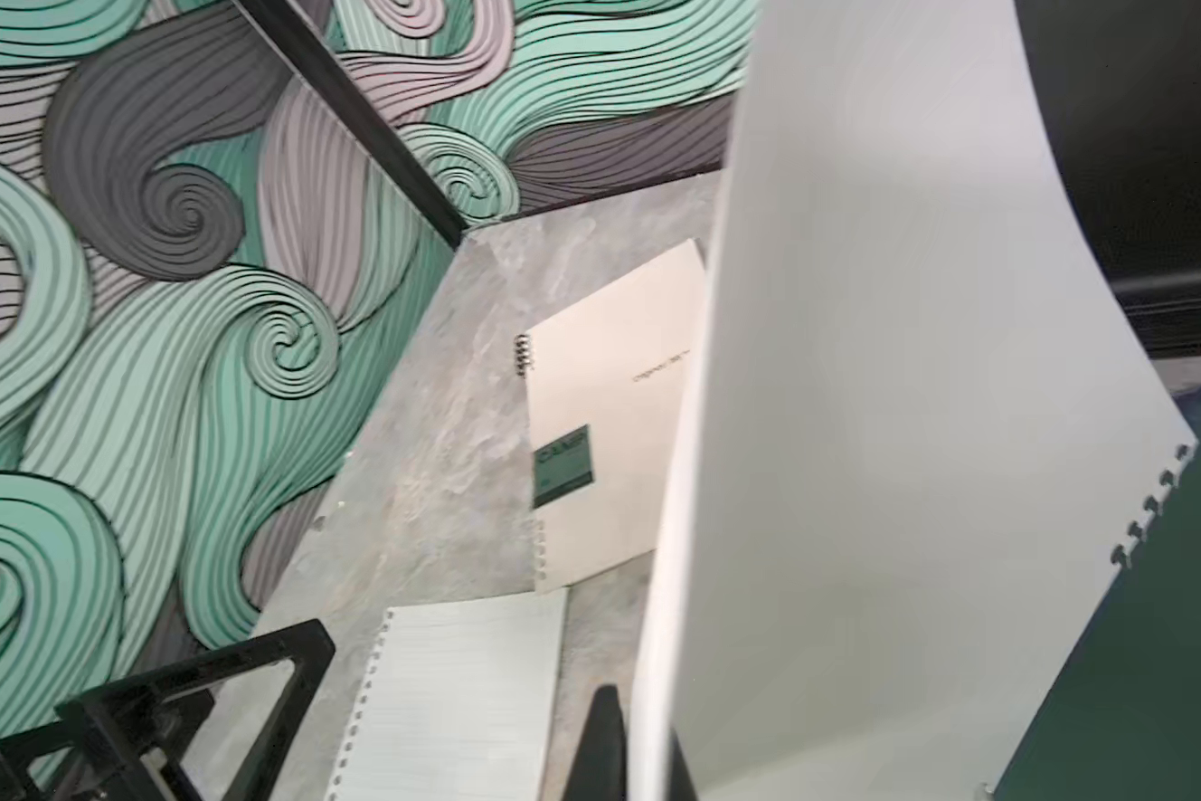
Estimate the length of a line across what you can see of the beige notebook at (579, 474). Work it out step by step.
Physical span ≈ 27.5 cm
Edge pixels: (557, 587), (618, 278)
Apparent span = √((618 - 557)² + (587 - 278)²) = 315 px
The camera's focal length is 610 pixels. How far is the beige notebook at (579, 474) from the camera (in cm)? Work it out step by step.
Distance = focal length × physical span / apparent span = 610 × 27.5 / 315 = 53.3 cm
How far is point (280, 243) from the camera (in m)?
0.670
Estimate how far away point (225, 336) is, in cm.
61.6
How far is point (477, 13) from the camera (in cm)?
61.4
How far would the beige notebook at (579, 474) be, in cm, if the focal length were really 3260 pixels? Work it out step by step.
Distance = focal length × physical span / apparent span = 3260 × 27.5 / 315 = 284.6 cm
